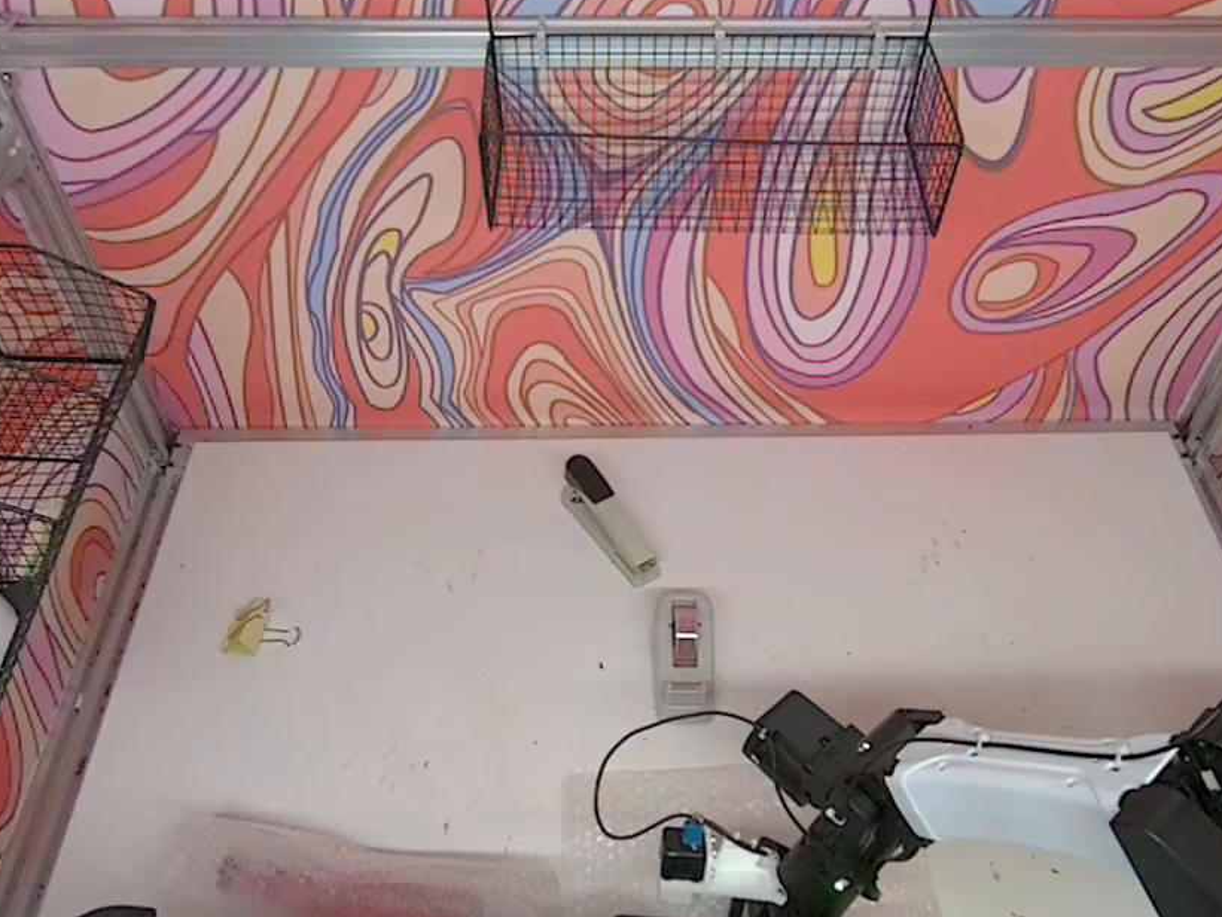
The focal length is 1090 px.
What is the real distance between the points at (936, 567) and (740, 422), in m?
0.289
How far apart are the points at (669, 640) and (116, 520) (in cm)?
63.6
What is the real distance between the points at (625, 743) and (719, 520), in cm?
41.7
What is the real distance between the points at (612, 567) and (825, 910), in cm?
43.9
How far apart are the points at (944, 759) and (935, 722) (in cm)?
4.5
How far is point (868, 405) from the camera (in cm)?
124.9
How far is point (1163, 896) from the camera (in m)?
0.498
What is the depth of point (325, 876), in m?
0.845
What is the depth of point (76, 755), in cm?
100.2
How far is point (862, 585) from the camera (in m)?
1.094
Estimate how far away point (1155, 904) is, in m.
0.506
